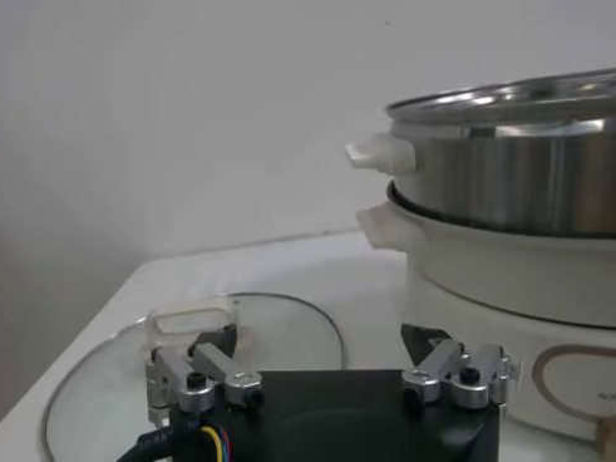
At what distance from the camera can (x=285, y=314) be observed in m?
0.485

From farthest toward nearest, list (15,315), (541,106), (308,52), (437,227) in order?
(15,315), (308,52), (437,227), (541,106)

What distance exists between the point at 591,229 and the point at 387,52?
50.4 centimetres

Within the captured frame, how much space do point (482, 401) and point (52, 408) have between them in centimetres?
38.6

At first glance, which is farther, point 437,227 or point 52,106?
point 52,106

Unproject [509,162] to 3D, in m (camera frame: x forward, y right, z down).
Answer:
(0.236, 0.115, -0.039)

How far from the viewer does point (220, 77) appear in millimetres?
645

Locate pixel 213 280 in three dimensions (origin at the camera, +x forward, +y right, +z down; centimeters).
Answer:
(60.5, -13.9, 7.3)

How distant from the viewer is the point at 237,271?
0.624 metres

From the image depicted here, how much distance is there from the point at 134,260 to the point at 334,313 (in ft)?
1.411

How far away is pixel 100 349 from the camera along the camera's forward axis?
46.0 centimetres

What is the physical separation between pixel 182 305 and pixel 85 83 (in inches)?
17.88

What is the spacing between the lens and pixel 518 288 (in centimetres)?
26.0

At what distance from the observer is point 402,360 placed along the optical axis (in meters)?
0.381

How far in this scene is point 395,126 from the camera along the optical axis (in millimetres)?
327

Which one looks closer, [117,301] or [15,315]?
[117,301]

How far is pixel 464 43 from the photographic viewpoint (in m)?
0.641

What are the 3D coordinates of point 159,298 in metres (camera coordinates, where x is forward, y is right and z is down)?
(0.571, -0.208, 0.094)

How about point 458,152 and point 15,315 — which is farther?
point 15,315

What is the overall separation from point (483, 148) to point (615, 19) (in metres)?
0.605

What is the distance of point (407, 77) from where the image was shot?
65.4 centimetres

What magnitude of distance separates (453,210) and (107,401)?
345mm

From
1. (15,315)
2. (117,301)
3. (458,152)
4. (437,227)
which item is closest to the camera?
(458,152)
